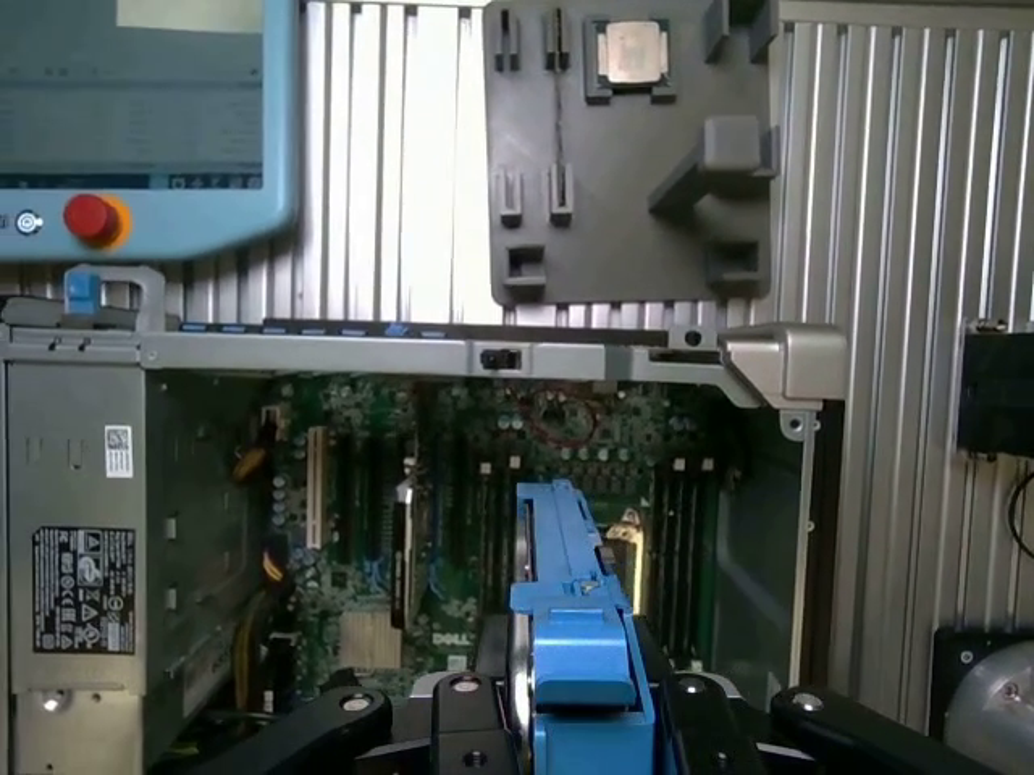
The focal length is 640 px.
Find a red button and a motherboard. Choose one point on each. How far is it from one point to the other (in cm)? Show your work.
Red button: pixel (91, 218), depth ≈ 40.4 cm
Motherboard: pixel (367, 491), depth ≈ 46.0 cm
Difference in the image plane ≈ 24.7 cm
Depth difference = 46.0 − 40.4 = 5.6 cm
Straight-line distance = √(difference in the image plane² + depth difference²) = √(24.7² + 5.6²) = 25.3 cm
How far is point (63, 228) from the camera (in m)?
0.421
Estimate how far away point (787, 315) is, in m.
0.475
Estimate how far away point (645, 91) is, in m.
0.457
